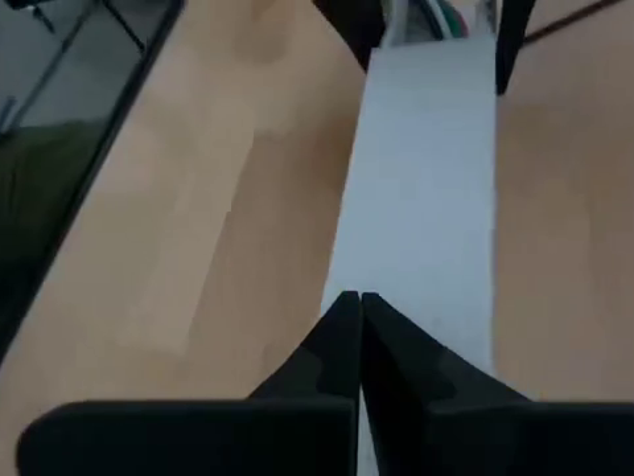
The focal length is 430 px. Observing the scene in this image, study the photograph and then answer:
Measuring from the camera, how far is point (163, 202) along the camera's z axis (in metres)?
0.274

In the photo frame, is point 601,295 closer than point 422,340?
No

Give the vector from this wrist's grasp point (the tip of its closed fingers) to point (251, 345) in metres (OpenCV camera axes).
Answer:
(-0.042, 0.032, 0.094)

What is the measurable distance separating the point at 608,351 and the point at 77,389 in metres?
0.244

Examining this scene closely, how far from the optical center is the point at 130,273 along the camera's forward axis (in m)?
0.252

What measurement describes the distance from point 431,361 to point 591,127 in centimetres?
18.9

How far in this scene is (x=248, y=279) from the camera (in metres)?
0.223

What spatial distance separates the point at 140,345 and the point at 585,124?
9.79 inches

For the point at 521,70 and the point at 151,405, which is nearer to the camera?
the point at 151,405

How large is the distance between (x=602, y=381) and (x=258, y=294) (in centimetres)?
14.8

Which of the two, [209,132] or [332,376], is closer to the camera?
[332,376]

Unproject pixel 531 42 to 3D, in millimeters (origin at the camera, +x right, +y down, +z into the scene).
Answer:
(122, -111, 242)

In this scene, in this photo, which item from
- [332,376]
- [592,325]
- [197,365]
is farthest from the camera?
[197,365]

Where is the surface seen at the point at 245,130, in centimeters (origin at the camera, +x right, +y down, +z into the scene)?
(-4.8, -7.1, 28.4)

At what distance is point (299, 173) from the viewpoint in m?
0.249

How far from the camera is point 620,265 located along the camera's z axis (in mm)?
169

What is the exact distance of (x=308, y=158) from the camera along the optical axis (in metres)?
0.252

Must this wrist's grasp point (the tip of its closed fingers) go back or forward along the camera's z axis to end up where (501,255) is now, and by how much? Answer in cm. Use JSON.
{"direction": "forward", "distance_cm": 7.7}

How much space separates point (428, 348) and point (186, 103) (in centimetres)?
29.6

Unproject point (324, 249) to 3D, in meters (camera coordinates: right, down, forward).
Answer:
(0.004, 0.006, 0.217)

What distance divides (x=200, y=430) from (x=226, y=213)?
222 millimetres

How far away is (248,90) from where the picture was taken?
303 millimetres

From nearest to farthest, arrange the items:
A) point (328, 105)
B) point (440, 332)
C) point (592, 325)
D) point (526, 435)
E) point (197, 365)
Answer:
point (526, 435) < point (440, 332) < point (592, 325) < point (197, 365) < point (328, 105)

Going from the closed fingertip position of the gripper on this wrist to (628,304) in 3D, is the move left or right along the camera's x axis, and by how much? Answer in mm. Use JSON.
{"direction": "right", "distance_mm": 107}

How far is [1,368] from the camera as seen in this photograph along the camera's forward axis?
0.246 meters

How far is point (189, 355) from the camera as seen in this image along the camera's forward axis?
21.1 cm

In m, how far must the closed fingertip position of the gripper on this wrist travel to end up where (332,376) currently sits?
0.045
